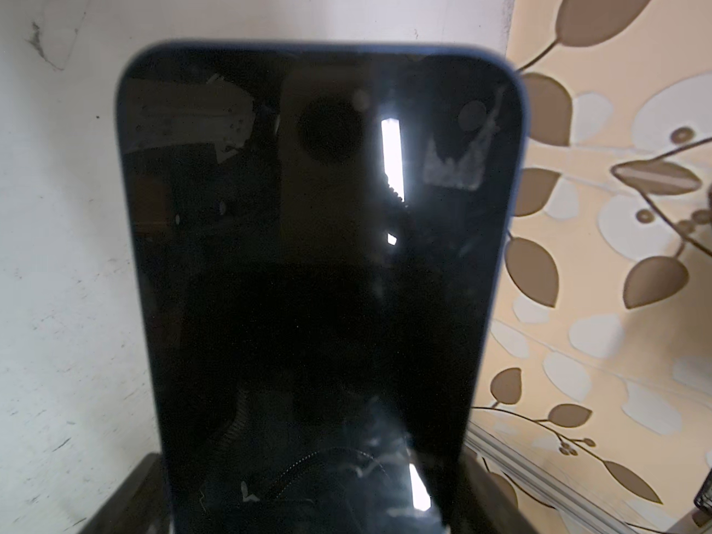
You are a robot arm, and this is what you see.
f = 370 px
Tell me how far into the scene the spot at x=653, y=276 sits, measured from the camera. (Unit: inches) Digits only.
19.7
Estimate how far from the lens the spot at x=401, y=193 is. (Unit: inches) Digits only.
2.9
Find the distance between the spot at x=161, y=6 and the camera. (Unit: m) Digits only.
0.150
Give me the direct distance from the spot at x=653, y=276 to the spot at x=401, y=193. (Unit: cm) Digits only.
55.0
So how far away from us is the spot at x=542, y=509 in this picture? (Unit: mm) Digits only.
778
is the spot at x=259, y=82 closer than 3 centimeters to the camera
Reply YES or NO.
NO
